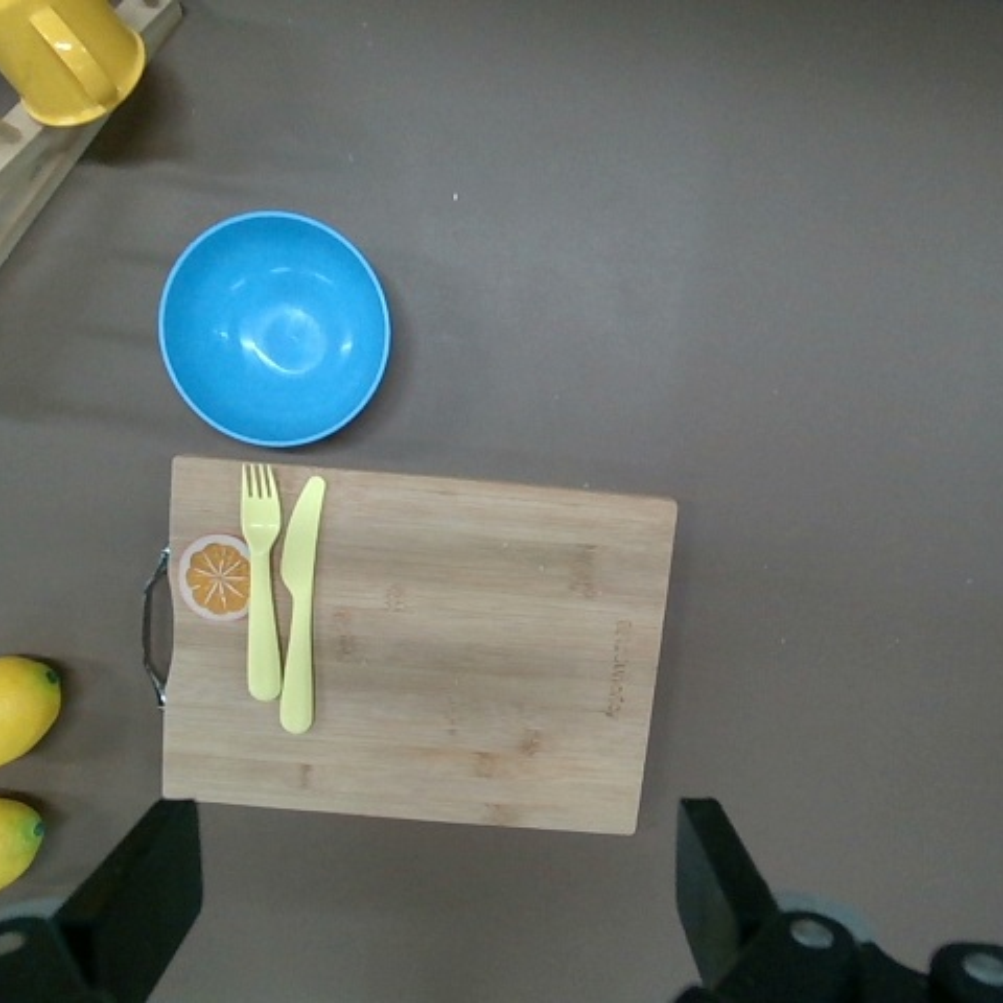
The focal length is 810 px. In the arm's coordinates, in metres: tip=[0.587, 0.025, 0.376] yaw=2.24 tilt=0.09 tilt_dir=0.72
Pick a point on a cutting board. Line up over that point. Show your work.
Cutting board: at (444, 648)
Where the gripper would land: (473, 506)
Gap right in the image ≈ -0.021 m
Gap up in the image ≈ -0.096 m
Image right, in the arm's axes = (cos(yaw), sin(yaw)) = (cos(2.24), sin(2.24)) = (-0.620, 0.784)
Image up, in the arm's axes = (-sin(yaw), cos(yaw)) = (-0.784, -0.620)
Move = gap right × image right + gap up × image up = -0.021 × (-0.620, 0.784) + (-0.096) × (-0.784, -0.620) = (0.088, 0.043) m
Target = tip + move = (0.587, 0.025) + (0.088, 0.043) = (0.675, 0.068) m
Length of the move = √(0.088² + 0.043²) = 0.098 m
Lined up before the move (within 0.02 m)? 0.098 ≥ 0.02, so no
